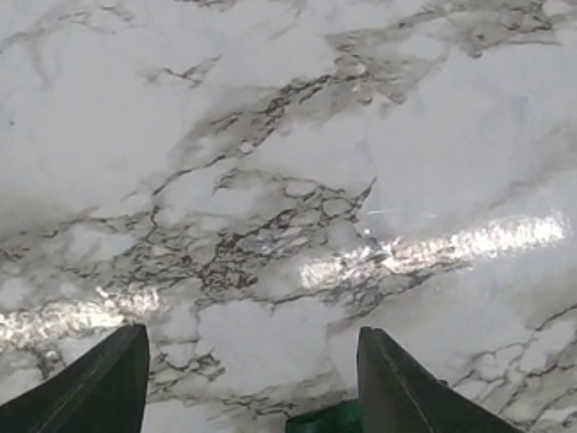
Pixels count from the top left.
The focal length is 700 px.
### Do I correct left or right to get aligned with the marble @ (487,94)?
right

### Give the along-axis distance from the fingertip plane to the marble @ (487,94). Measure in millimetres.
193

